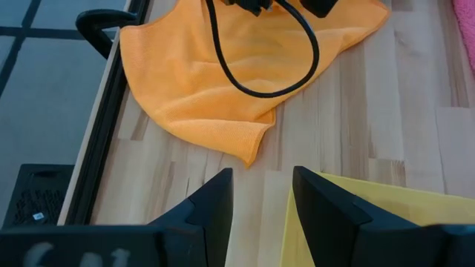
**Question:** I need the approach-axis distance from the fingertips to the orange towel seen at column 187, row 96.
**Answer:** 251 mm from the fingertips.

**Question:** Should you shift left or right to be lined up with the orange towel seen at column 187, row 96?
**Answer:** Easy: left.

